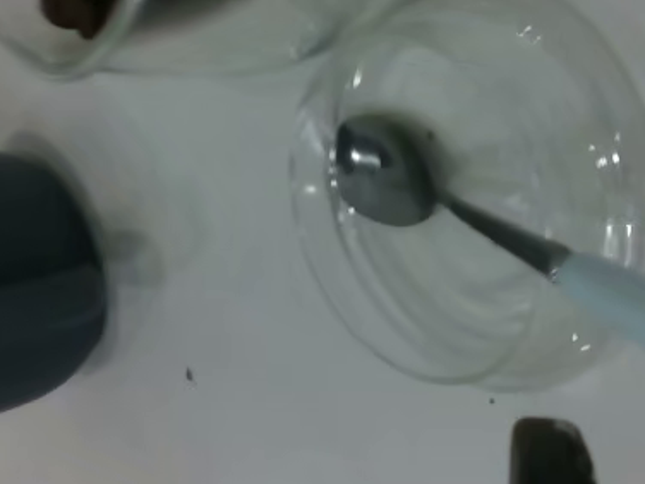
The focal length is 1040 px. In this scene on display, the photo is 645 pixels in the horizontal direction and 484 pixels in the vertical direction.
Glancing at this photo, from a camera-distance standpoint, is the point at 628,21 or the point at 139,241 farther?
the point at 139,241

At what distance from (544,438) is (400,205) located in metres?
0.124

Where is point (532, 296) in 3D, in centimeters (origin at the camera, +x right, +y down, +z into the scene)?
(4.4, 1.1, 21.9)

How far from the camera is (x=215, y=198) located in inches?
11.84

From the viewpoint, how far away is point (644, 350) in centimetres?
20.2

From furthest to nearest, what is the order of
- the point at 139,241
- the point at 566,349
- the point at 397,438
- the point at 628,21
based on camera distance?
the point at 139,241, the point at 397,438, the point at 566,349, the point at 628,21

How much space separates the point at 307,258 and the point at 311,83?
4.7cm

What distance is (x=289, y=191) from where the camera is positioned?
273mm

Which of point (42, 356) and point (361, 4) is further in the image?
point (42, 356)

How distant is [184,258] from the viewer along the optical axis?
321mm

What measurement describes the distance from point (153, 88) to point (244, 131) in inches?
1.73

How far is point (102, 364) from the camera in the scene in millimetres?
384

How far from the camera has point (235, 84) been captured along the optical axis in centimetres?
27.9

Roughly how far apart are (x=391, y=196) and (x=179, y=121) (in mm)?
91

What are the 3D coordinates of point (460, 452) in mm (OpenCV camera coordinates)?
(33, 50, 248)

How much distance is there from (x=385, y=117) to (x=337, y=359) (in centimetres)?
7.1

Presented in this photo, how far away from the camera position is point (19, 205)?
34.6 cm

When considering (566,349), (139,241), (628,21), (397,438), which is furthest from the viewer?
(139,241)

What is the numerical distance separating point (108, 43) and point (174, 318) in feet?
0.565

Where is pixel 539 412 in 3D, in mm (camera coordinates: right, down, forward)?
(47, 37, 226)

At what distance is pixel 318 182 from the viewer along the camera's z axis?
263 millimetres

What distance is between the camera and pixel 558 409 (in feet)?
0.727

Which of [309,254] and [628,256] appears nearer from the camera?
[628,256]
